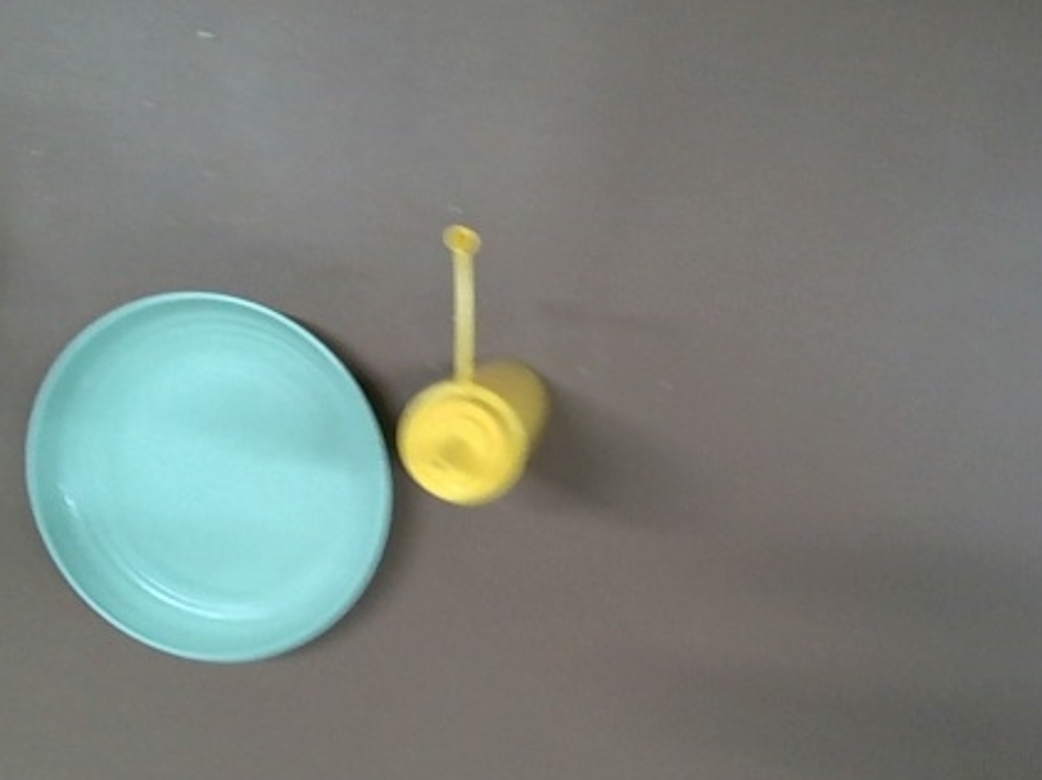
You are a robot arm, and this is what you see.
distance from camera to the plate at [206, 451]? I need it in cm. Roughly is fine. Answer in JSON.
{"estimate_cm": 52}
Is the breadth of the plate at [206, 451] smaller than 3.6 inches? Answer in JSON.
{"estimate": false}
